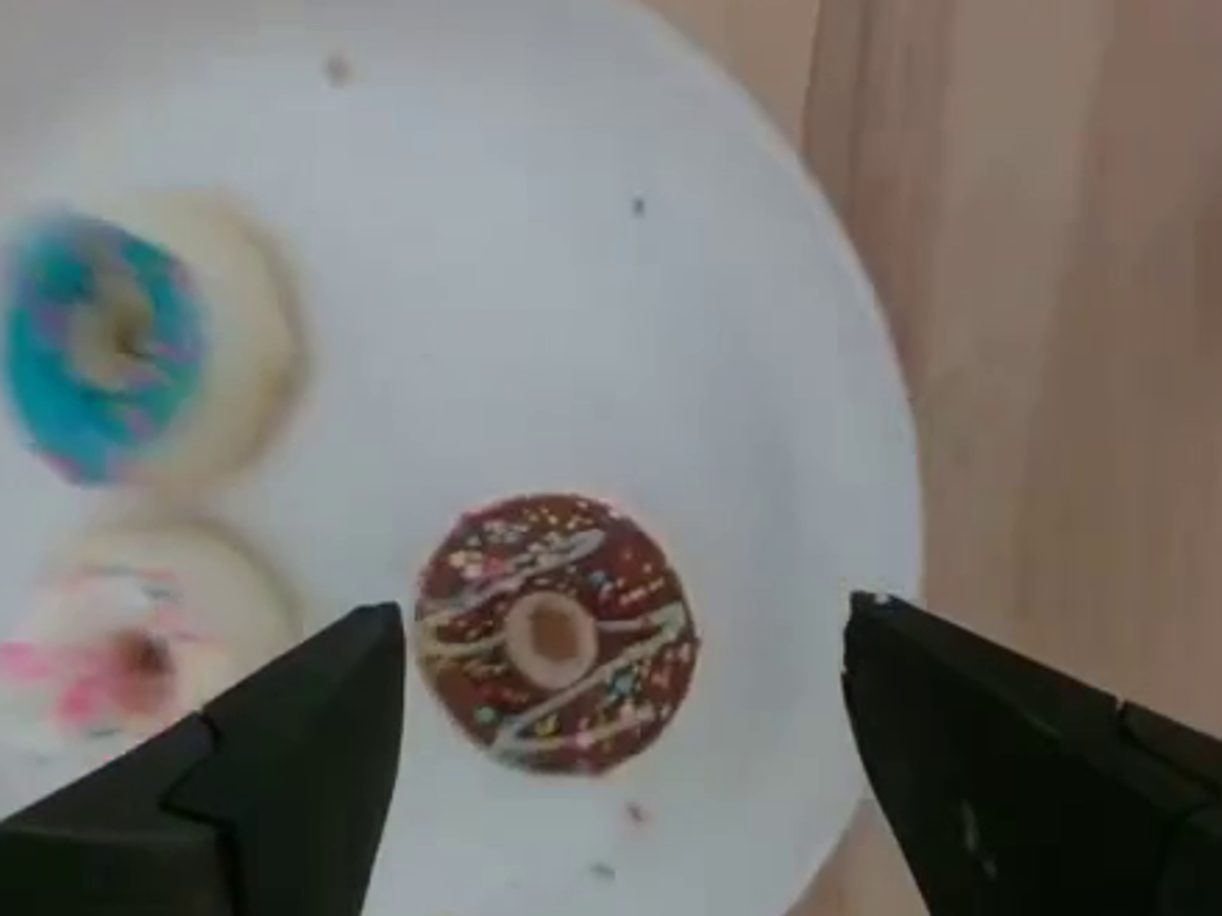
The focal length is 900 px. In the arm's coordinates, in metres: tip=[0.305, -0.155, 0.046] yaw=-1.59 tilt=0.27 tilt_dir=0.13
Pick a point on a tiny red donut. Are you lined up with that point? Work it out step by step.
Tiny red donut: pixel (555, 616)
Going straight down, the gripper lands at: (607, 568)
Error right in the image ≈ -0.008 m
Error up in the image ≈ -0.007 m
Image right, in the arm's axes = (cos(yaw), sin(yaw)) = (cos(-1.59), sin(-1.59)) = (-0.019, -1.000)
Image up, in the arm's axes = (-sin(yaw), cos(yaw)) = (1.000, -0.019)
Move = error right × image right + error up × image up = -0.008 × (-0.019, -1.000) + (-0.007) × (1.000, -0.019) = (-0.007, 0.008) m
Target = tip + move = (0.305, -0.155) + (-0.007, 0.008) = (0.298, -0.147) m
Length of the move = √((-0.007)² + 0.008²) = 0.011 m
Lined up (within 0.02 m)? 0.011 < 0.02, so yes
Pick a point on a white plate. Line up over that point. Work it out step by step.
White plate: pixel (572, 343)
Going straight down, the gripper lands at: (607, 568)
Error right in the image ≈ -0.006 m
Error up in the image ≈ 0.036 m
Image right, in the arm's axes = (cos(yaw), sin(yaw)) = (cos(-1.59), sin(-1.59)) = (-0.019, -1.000)
Image up, in the arm's axes = (-sin(yaw), cos(yaw)) = (1.000, -0.019)
Move = error right × image right + error up × image up = -0.006 × (-0.019, -1.000) + 0.036 × (1.000, -0.019) = (0.036, 0.005) m
Target = tip + move = (0.305, -0.155) + (0.036, 0.005) = (0.341, -0.150) m
Length of the move = √(0.036² + 0.005²) = 0.036 m
Already lined up (within 0.02 m)? 0.036 ≥ 0.02, so no
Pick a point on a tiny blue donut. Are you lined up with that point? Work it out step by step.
Tiny blue donut: pixel (101, 313)
Going straight down, the gripper lands at: (607, 568)
Error right in the image ≈ -0.081 m
Error up in the image ≈ 0.040 m
Image right, in the arm's axes = (cos(yaw), sin(yaw)) = (cos(-1.59), sin(-1.59)) = (-0.019, -1.000)
Image up, in the arm's axes = (-sin(yaw), cos(yaw)) = (1.000, -0.019)
Move = error right × image right + error up × image up = -0.081 × (-0.019, -1.000) + 0.040 × (1.000, -0.019) = (0.042, 0.080) m
Target = tip + move = (0.305, -0.155) + (0.042, 0.080) = (0.347, -0.075) m
Length of the move = √(0.042² + 0.080²) = 0.090 m
Lined up (within 0.02 m)? 0.090 ≥ 0.02, so no
